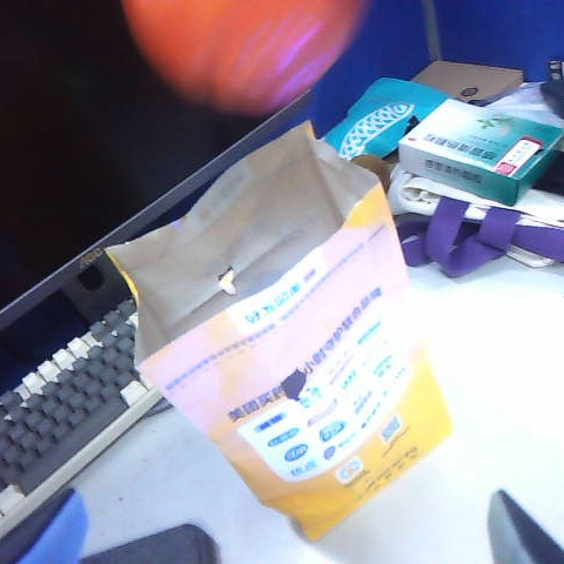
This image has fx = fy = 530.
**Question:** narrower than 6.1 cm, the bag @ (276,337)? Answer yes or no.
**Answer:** No.

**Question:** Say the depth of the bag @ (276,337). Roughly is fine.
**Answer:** 0.27 m.

